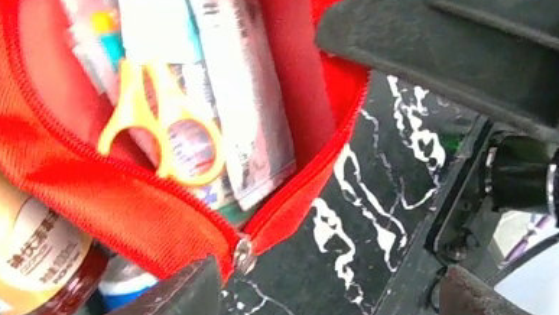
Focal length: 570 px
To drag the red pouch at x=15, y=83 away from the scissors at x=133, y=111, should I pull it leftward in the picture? yes
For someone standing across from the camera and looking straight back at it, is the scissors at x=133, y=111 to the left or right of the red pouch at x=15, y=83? left
